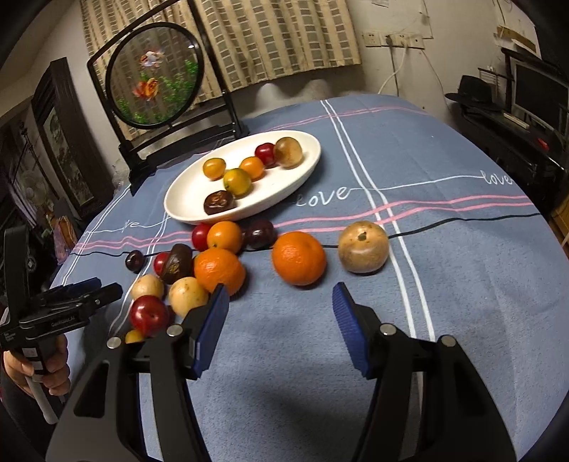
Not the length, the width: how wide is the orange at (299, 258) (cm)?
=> It's about 4.2 cm across.
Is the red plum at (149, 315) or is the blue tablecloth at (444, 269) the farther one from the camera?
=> The red plum is the farther one.
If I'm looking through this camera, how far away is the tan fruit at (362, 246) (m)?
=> It's about 0.156 m away.
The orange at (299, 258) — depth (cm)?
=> Its depth is about 15.8 cm.
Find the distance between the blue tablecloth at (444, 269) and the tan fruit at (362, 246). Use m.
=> They're about 0.075 m apart.
